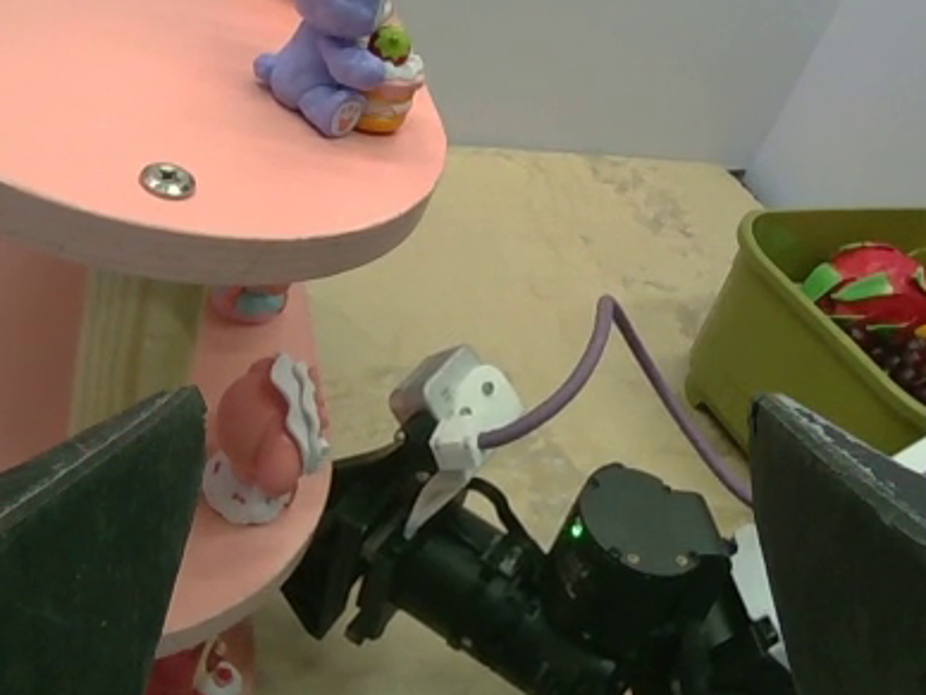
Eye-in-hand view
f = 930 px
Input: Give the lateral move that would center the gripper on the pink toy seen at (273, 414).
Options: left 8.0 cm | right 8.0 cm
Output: left 8.0 cm
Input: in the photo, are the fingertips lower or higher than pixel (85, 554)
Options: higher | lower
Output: higher
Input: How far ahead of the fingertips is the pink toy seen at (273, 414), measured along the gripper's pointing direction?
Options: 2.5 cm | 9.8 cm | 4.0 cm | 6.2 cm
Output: 9.8 cm
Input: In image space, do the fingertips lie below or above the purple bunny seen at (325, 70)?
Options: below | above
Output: below
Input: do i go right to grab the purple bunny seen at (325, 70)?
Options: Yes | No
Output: No
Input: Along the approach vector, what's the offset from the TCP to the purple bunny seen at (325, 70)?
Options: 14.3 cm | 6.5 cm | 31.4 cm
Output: 14.3 cm
